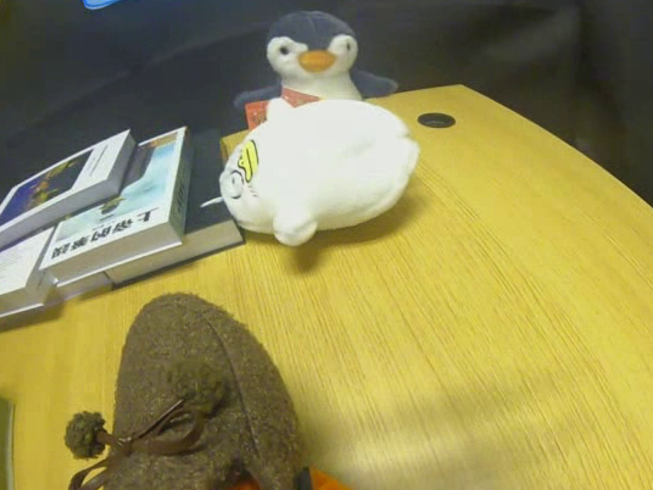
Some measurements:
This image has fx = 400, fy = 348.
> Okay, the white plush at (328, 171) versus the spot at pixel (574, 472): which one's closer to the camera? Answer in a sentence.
Between the white plush at (328, 171) and the spot at pixel (574, 472), the one that comes first in depth is the spot at pixel (574, 472).
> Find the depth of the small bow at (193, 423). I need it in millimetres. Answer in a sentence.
The z-distance from the camera to the small bow at (193, 423) is 112 millimetres.
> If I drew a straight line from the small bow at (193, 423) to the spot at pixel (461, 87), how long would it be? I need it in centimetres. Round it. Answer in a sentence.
The distance from the small bow at (193, 423) to the spot at pixel (461, 87) is 75 centimetres.
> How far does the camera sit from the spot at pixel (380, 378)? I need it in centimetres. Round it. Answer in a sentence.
The z-distance from the camera to the spot at pixel (380, 378) is 26 centimetres.
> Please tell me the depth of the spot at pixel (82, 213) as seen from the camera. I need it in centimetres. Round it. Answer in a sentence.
The estimated depth of the spot at pixel (82, 213) from the camera is 40 centimetres.
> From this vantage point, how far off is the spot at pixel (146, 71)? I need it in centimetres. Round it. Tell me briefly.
The spot at pixel (146, 71) sits 58 centimetres from the camera.
